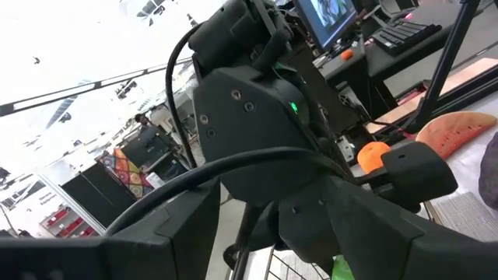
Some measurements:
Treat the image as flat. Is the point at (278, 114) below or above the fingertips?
In the image, the point at (278, 114) is above the fingertips.

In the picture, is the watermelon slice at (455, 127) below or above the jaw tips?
The watermelon slice at (455, 127) appears above the jaw tips in the picture.

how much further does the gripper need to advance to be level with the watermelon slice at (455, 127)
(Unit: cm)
Looks like 29 centimetres.

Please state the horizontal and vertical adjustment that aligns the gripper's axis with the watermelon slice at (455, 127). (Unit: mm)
It's 320 millimetres to the right and 61 millimetres down in the gripper's frame.

